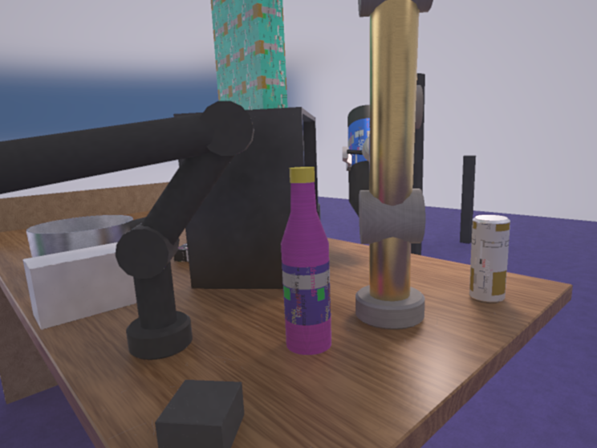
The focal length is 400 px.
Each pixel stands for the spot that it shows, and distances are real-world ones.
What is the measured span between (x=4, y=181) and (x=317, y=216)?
31.8cm

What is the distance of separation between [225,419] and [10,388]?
1.603m

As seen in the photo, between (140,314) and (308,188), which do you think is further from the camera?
(140,314)

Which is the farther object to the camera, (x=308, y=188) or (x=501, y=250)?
(x=501, y=250)

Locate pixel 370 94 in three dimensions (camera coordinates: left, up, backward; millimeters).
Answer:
(-93, 168, -521)

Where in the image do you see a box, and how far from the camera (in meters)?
(77, 285), 0.631 meters

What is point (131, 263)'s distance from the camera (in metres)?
0.482

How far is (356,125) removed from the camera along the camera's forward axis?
0.950 metres

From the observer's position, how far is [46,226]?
34.42 inches

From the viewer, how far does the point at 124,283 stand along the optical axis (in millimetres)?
678

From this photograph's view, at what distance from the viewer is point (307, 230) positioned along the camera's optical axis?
0.477m

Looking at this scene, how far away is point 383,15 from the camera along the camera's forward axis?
475 millimetres

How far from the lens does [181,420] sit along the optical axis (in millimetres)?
333

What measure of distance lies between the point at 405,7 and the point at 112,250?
570 millimetres

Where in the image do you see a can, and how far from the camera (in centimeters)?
(489, 258), 61.6 centimeters

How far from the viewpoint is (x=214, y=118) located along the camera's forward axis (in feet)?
1.508

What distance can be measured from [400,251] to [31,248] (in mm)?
703

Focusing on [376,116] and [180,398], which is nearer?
[180,398]

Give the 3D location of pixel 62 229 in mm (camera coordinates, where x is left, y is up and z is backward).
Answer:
(536, -12, -907)

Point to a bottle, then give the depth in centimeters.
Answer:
(306, 270), 47.9 centimeters
